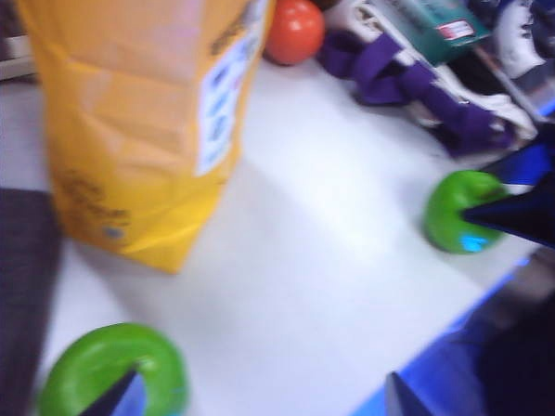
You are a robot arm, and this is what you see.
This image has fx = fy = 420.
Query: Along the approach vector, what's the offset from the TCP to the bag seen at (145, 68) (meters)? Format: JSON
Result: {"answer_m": 0.118}
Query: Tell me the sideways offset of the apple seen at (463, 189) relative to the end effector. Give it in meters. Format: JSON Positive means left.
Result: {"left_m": -0.156}
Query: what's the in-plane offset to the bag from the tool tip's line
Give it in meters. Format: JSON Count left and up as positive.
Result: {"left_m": 0.058, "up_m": 0.045}
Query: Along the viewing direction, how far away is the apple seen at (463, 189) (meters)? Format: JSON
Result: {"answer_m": 0.393}
